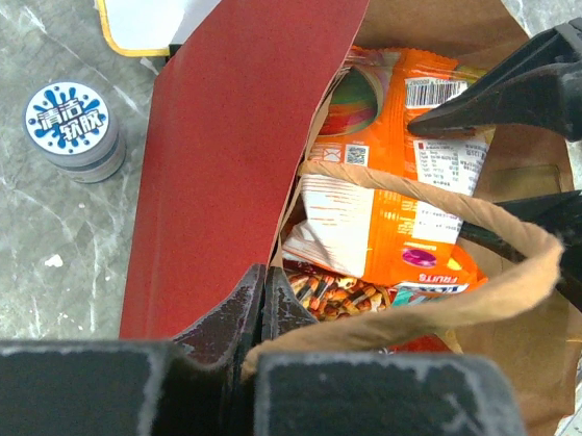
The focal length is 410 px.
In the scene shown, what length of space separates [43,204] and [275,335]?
348 millimetres

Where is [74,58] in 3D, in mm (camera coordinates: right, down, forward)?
(-206, -151, 384)

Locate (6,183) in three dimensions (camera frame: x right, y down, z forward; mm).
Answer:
(-249, -30, 351)

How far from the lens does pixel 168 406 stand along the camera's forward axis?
39 millimetres

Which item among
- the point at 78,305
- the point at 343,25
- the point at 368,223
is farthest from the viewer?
the point at 78,305

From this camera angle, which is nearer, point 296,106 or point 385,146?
point 296,106

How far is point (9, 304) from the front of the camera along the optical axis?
0.335 metres

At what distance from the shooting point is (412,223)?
0.706ft

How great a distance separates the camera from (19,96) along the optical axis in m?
0.366

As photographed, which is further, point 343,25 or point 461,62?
point 461,62

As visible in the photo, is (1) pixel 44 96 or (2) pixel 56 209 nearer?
(1) pixel 44 96

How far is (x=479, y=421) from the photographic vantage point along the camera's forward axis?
3.1 cm

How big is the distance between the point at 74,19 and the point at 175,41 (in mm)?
107

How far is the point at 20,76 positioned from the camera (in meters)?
0.370

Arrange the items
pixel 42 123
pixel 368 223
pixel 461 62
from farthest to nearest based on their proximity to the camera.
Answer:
pixel 42 123, pixel 461 62, pixel 368 223

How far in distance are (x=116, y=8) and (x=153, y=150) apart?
0.134 meters

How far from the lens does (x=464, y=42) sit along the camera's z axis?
0.747 ft

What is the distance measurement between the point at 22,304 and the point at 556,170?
407 mm

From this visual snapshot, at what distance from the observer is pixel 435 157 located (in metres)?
0.223

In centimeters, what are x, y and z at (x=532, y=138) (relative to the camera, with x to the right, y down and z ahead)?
(14.1, -4.6, 23.9)

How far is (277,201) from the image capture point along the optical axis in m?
0.154

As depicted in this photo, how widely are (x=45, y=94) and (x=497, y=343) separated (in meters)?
0.362

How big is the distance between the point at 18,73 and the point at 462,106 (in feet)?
1.258
